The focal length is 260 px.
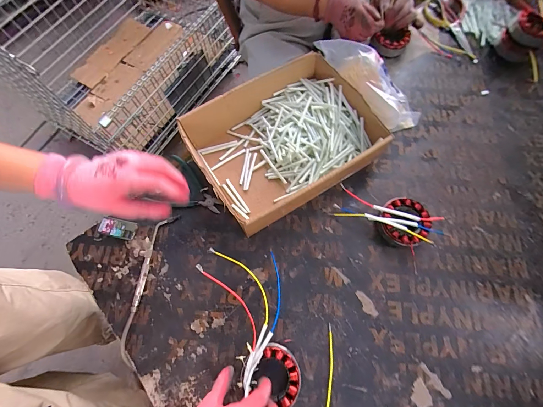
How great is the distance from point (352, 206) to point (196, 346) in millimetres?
372

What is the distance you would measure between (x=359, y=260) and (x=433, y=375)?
0.670 feet

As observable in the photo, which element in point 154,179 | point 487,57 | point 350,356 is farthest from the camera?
point 487,57

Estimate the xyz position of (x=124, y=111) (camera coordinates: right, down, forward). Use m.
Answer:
(-0.505, -0.315, 0.888)

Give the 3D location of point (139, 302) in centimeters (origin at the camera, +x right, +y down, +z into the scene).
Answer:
(-22.9, 17.2, 44.9)

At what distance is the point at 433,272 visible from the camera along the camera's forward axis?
46.5 cm

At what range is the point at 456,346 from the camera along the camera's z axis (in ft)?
1.389

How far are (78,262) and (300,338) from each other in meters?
0.425

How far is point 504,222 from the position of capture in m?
0.493

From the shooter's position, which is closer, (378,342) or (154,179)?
(154,179)

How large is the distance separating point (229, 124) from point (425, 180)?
419 millimetres

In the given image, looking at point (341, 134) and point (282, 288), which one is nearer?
point (282, 288)

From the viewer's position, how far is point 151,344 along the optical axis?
427 mm

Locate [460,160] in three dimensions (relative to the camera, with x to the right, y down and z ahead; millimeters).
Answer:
(393, -90, 538)

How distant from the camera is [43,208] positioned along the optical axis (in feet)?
3.725

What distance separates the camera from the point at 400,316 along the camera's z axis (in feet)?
1.444

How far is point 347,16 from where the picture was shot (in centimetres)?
58.2

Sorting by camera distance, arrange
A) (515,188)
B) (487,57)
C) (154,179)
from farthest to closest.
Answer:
(487,57), (515,188), (154,179)

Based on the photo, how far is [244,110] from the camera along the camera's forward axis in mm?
537

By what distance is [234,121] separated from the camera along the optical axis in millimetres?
544

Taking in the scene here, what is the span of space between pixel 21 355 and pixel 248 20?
1.018 metres

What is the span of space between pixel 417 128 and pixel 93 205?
0.606 metres

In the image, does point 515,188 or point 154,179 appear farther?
point 515,188
